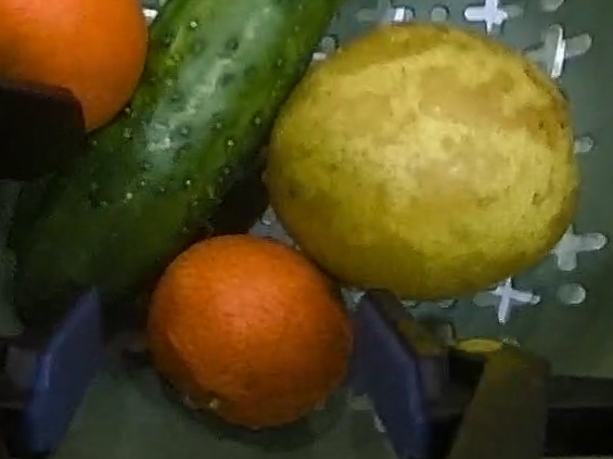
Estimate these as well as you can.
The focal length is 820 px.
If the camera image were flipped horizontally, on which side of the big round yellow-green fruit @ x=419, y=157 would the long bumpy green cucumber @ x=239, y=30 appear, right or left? Right.
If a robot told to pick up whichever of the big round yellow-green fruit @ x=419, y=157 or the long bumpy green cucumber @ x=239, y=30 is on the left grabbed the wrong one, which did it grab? The big round yellow-green fruit.
